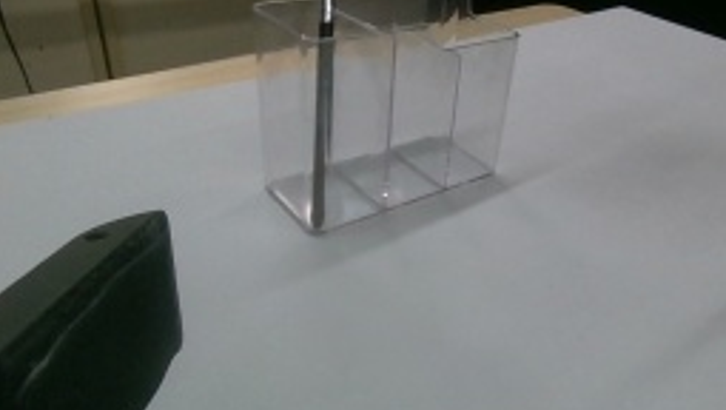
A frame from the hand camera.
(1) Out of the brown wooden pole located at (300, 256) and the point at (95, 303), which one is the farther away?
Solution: not in view
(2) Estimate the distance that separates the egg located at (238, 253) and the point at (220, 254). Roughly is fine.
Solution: not in this picture
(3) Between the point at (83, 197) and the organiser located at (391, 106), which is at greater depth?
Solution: the point at (83, 197)
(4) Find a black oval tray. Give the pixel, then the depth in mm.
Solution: can't see any black oval tray
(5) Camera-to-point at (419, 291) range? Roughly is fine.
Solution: 277 mm
